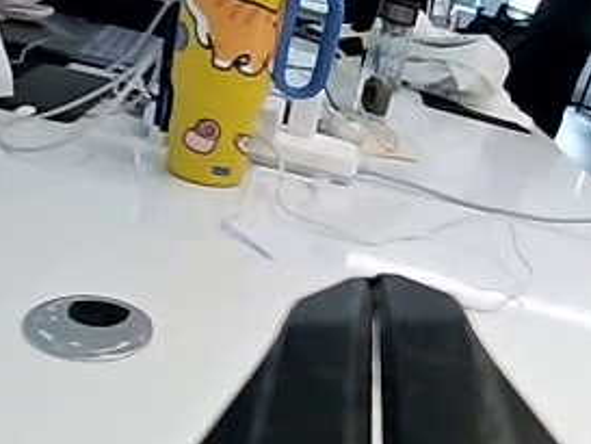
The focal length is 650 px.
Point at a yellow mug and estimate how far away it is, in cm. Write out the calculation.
Position in the image: (239, 11)
Edge pixels: (178, 46), (331, 68)
Size in the image = √((331 - 178)² + (68 - 46)²) = 155 px
Real size ≈ 12.8 cm
Distance = focal length × real size / size in the image = 650 × 12.8 / 155 = 53.7 cm
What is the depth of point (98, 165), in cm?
53.9
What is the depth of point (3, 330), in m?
0.30
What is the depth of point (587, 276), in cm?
59.8
